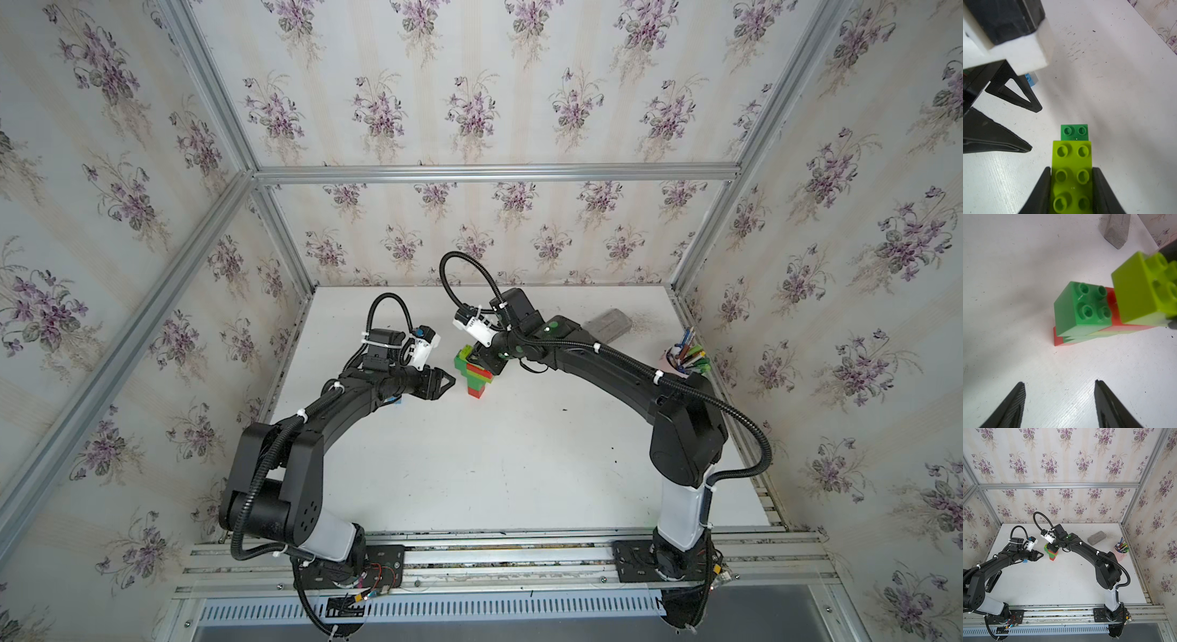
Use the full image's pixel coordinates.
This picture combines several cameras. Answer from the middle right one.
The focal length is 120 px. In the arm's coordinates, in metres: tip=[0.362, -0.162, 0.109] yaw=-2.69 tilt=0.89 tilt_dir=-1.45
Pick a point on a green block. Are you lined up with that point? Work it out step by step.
Green block: pixel (1078, 310)
Spot straight below the gripper: (1037, 377)
Error right in the image: about -0.001 m
Error up in the image: about 0.048 m
Image right, in the arm's axes = (cos(yaw), sin(yaw)) = (cos(-2.69), sin(-2.69)) = (-0.900, -0.436)
Image up, in the arm's axes = (-sin(yaw), cos(yaw)) = (0.436, -0.900)
Move = error right * image right + error up * image up = -0.001 * (-0.900, -0.436) + 0.048 * (0.436, -0.900) = (0.022, -0.043) m
New position = tip + move = (0.362, -0.162) + (0.022, -0.043) = (0.384, -0.205) m
Distance to move = sqrt(0.022^2 + (-0.043)^2) = 0.048 m
Lined up (within 0.02 m)? 0.048 >= 0.02, so no
